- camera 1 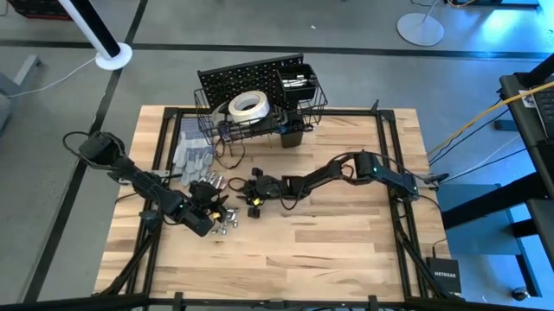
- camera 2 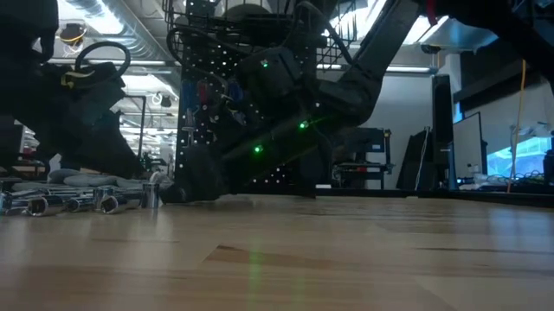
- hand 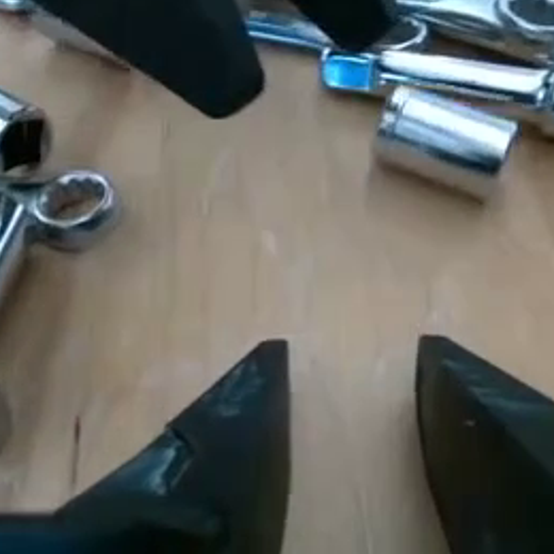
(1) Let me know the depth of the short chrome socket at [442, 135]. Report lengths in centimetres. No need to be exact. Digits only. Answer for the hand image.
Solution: 14
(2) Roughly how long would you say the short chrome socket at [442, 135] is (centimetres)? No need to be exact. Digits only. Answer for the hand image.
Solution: 3
